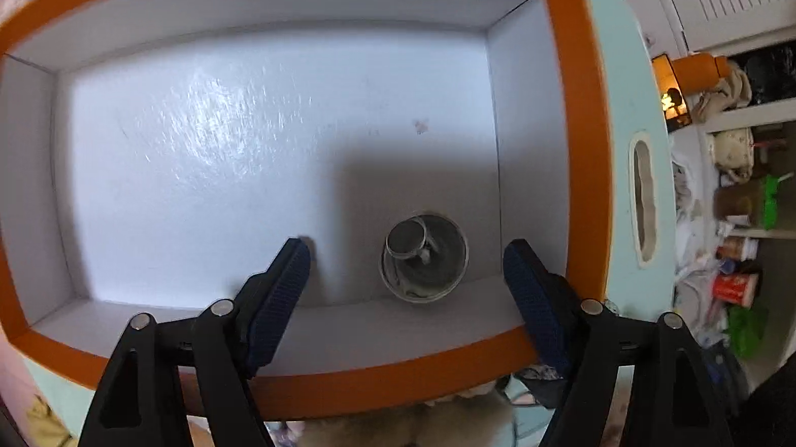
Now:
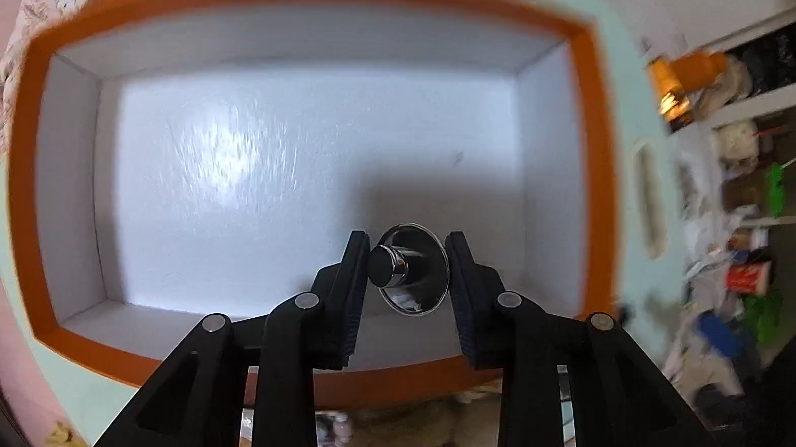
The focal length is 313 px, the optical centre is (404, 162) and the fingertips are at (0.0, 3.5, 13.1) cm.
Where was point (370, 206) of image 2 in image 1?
[334, 187]
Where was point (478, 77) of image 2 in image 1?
[449, 38]
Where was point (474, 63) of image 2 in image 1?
[446, 22]
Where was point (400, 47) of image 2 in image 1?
[380, 8]
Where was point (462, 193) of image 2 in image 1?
[434, 174]
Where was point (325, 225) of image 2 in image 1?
[288, 210]
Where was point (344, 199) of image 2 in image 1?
[308, 181]
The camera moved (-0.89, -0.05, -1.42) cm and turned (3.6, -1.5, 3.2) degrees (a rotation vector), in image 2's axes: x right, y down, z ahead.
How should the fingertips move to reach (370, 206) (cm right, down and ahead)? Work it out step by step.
In image 1: (334, 187)
Lens distortion: small
Corrected for the turn = (334, 187) rotated by (-3.6, 1.5, -3.2) degrees = (344, 210)
Shift in x = 344 − 370 = -26 px
Pixels from centre = 344 − 404 = -60 px
Depth = (focal length × move right − pixels from centre × move ahead) ÷ shift = (313 × (-0.89) − (-60) × (-1.42)) ÷ (-26) = (-278.57 − 85.2) ÷ (-26) = -363.77 ÷ (-26) = 14.0 cm
Right of the camera = (x − centre x) × depth ÷ focal length = (370 − 404) × 14.0 ÷ 313 = -1.5 cm
Down from the camera = (y − centre y) × depth ÷ focal length = (206 − 162) × 14.0 ÷ 313 = 2.0 cm
From the fingertips = (right, down, depth) − fingertips = (-1.5, 2.0, 14.0) − (0.0, 3.5, 13.1) = (-1.5, -1.5, 0.9) cm
Between the fingers? maybe
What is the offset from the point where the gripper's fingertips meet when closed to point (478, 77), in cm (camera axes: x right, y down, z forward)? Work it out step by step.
In image 1: (449, 38)
Lens distortion: too large to triangulate
Estimated depth ≈ 16.4 cm
Right of the camera ≈ 4.1 cm
Down from the camera ≈ -4.7 cm
From the fingertips = (right, down, depth) − fingertips = (4.1, -4.7, 16.4) − (0.0, 3.5, 13.1) = (4.1, -8.2, 3.3) cm
Between the fingers? no
